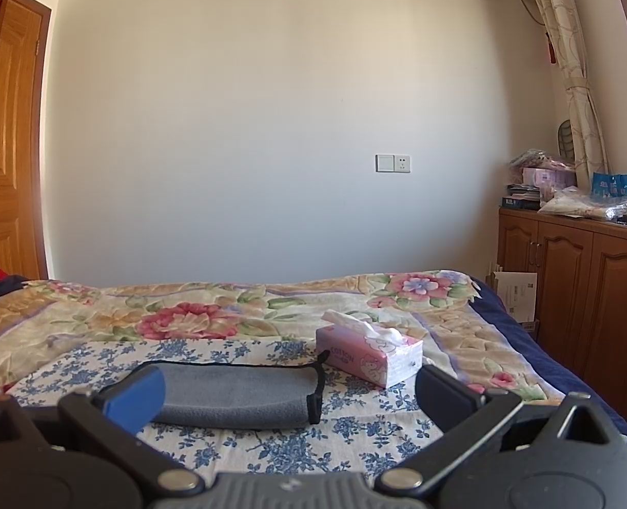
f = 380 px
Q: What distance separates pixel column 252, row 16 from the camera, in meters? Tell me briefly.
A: Estimated at 1.65 m.
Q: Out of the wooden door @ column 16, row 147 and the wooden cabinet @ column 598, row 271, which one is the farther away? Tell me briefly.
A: The wooden door is further.
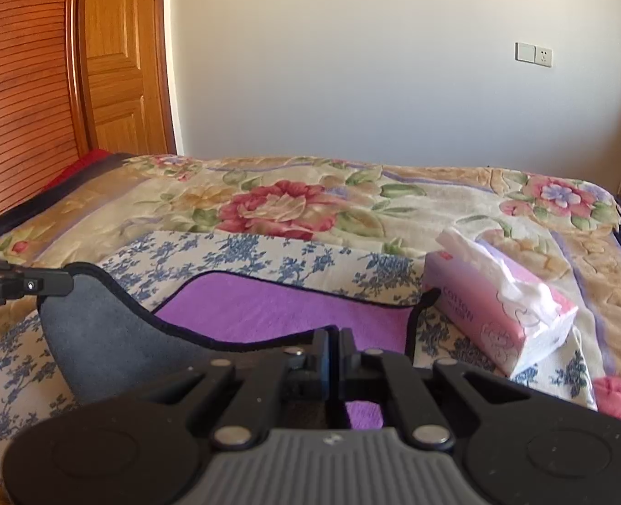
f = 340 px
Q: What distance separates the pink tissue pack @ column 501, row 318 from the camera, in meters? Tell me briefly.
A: Estimated at 0.25 m.
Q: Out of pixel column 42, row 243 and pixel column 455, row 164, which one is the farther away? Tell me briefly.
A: Pixel column 455, row 164 is further.
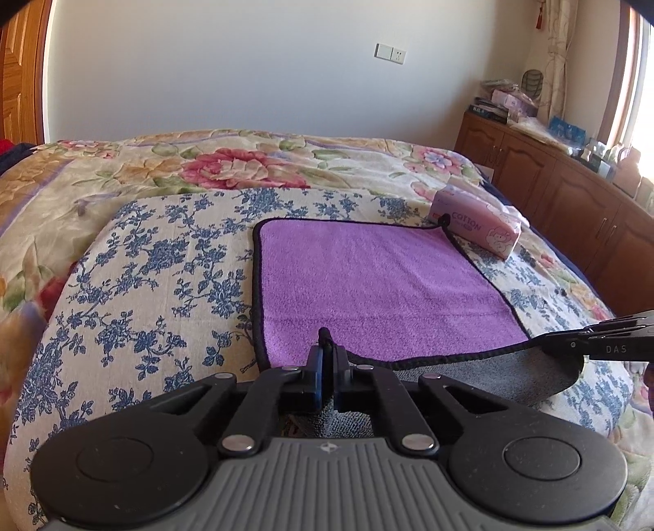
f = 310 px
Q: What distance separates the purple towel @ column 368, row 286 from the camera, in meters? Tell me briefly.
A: Estimated at 0.31 m.
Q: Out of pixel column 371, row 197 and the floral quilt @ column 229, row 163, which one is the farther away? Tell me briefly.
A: The floral quilt @ column 229, row 163 is further.
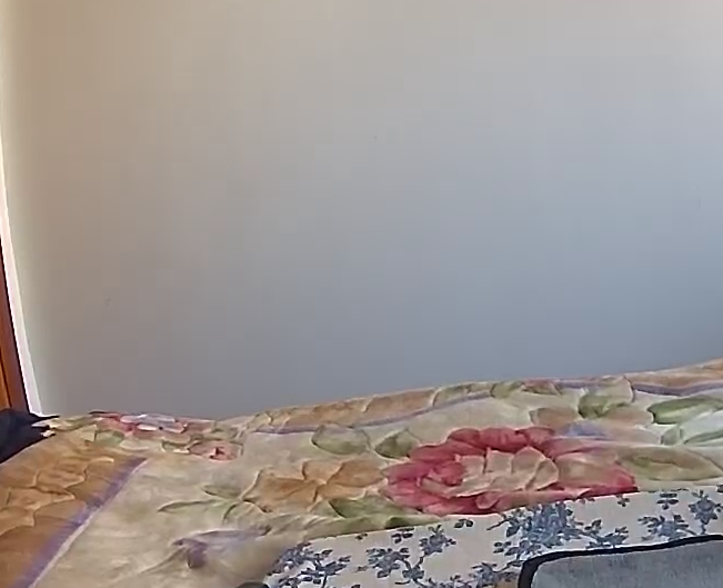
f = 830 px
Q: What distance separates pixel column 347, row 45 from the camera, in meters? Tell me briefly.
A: Estimated at 1.83 m.
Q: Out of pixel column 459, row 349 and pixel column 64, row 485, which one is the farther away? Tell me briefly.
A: Pixel column 459, row 349 is further.
